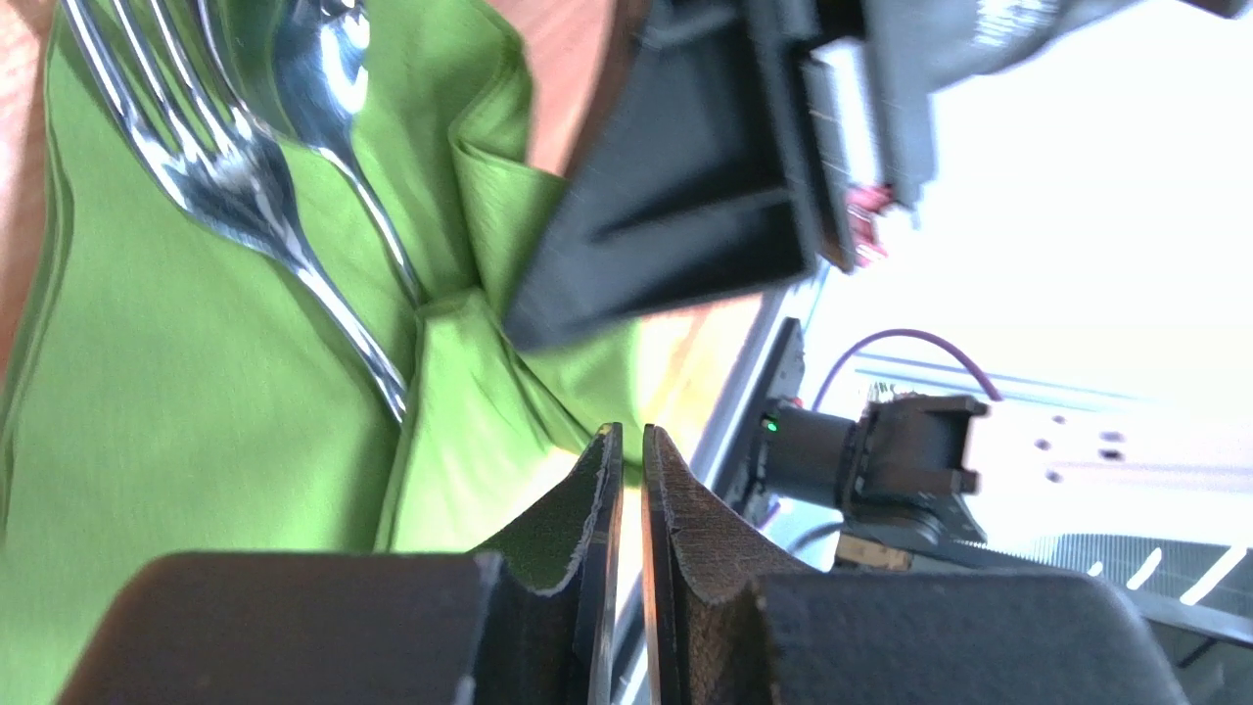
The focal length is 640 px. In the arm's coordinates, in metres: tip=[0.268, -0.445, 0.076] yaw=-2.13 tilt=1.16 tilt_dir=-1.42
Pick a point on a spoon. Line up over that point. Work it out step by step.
Spoon: at (289, 45)
Spot straight below the gripper: (451, 400)
Gap right in the picture ≈ -0.039 m
Gap up in the picture ≈ 0.084 m
Picture right, in the arm's axes = (cos(yaw), sin(yaw)) = (cos(-2.13), sin(-2.13)) = (-0.531, -0.848)
Picture up, in the arm's axes = (-sin(yaw), cos(yaw)) = (0.848, -0.531)
Move = gap right · picture right + gap up · picture up = -0.039 · (-0.531, -0.848) + 0.084 · (0.848, -0.531) = (0.092, -0.012) m
Goal = tip + move = (0.268, -0.445) + (0.092, -0.012) = (0.360, -0.457) m
Distance to move = √(0.092² + (-0.012)²) = 0.093 m
Lined up before moving (within 0.02 m)? 0.093 ≥ 0.02, so no
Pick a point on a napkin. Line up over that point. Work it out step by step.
Napkin: at (202, 434)
Spot straight below the gripper: (451, 400)
Gap right in the picture ≈ -0.064 m
Gap up in the picture ≈ 0.010 m, ignoring height (the point only appears below the landing spot because of the viewpoint)
Picture right, in the arm's axes = (cos(yaw), sin(yaw)) = (cos(-2.13), sin(-2.13)) = (-0.531, -0.848)
Picture up, in the arm's axes = (-sin(yaw), cos(yaw)) = (0.848, -0.531)
Move = gap right · picture right + gap up · picture up = -0.064 · (-0.531, -0.848) + 0.010 · (0.848, -0.531) = (0.042, 0.049) m
Goal = tip + move = (0.268, -0.445) + (0.042, 0.049) = (0.310, -0.396) m
Distance to move = √(0.042² + 0.049²) = 0.065 m
Lined up before moving (within 0.02 m)? 0.065 ≥ 0.02, so no
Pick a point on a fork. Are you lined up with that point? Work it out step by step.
Fork: at (223, 177)
Spot straight below the gripper: (451, 400)
Gap right in the picture ≈ -0.054 m
Gap up in the picture ≈ 0.058 m
Picture right, in the arm's axes = (cos(yaw), sin(yaw)) = (cos(-2.13), sin(-2.13)) = (-0.531, -0.848)
Picture up, in the arm's axes = (-sin(yaw), cos(yaw)) = (0.848, -0.531)
Move = gap right · picture right + gap up · picture up = -0.054 · (-0.531, -0.848) + 0.058 · (0.848, -0.531) = (0.078, 0.015) m
Goal = tip + move = (0.268, -0.445) + (0.078, 0.015) = (0.346, -0.430) m
Distance to move = √(0.078² + 0.015²) = 0.079 m
Lined up (within 0.02 m)? 0.079 ≥ 0.02, so no
